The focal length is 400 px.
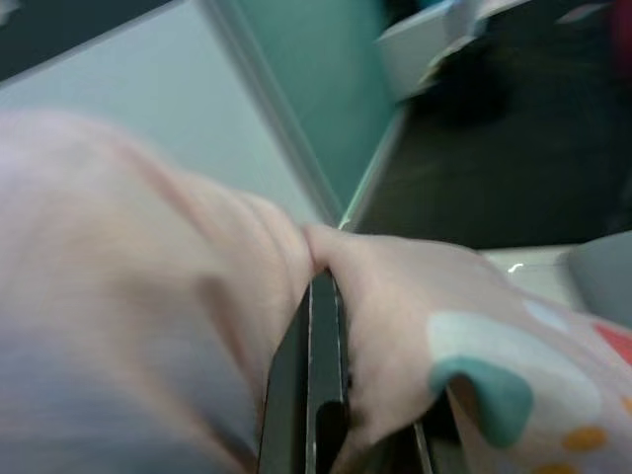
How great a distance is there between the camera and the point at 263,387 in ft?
0.269

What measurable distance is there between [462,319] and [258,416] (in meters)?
0.043

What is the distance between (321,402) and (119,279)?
0.134ft

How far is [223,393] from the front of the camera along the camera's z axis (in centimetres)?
7.5

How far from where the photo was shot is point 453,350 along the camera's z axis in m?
0.067

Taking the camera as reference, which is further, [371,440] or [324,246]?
[324,246]

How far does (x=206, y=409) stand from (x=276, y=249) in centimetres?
5.0

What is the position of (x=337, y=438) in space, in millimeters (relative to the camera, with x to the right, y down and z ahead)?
(3, 34, 65)

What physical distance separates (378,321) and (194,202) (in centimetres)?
5.5

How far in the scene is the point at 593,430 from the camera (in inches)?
2.50

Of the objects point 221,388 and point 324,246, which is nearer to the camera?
point 221,388

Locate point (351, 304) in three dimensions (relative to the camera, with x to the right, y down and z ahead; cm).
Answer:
(0.7, 1.6, 8.6)

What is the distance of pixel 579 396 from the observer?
6.5 cm

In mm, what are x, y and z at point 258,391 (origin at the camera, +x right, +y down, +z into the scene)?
(-12, 32, 80)

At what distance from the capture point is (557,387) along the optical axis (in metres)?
0.065

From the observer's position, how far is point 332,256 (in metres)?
0.106

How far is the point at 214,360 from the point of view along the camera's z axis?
77 mm

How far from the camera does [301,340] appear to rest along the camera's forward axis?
0.252 feet

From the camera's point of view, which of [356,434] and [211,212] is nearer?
[356,434]

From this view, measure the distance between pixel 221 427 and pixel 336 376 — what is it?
0.023m
